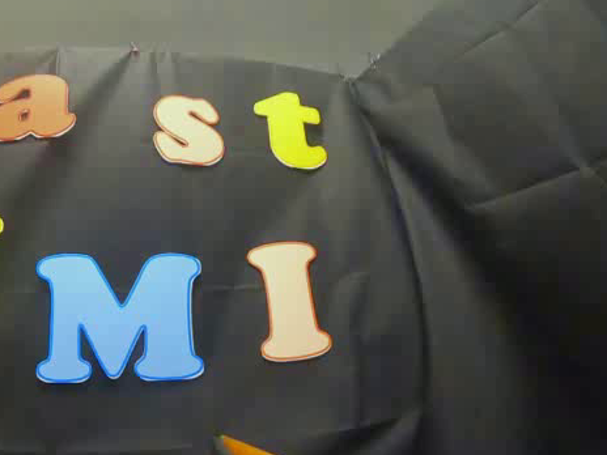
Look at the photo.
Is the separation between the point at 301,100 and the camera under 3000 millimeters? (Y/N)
Y
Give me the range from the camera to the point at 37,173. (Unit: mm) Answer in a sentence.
The point at 37,173 lies at roughly 821 millimeters from the camera.
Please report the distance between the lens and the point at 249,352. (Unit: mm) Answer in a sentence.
The point at 249,352 appears at a camera distance of 871 millimeters.
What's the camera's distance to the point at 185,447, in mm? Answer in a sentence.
Relative to the camera, the point at 185,447 sits at a depth of 752 millimeters.
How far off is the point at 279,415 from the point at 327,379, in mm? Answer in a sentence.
The distance separating the point at 327,379 and the point at 279,415 is roughly 138 millimeters.
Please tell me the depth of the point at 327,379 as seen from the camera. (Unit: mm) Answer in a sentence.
The distance between the lens and the point at 327,379 is 899 millimeters.
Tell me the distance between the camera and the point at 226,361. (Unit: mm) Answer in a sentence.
The distance from the camera to the point at 226,361 comes out to 848 millimeters.
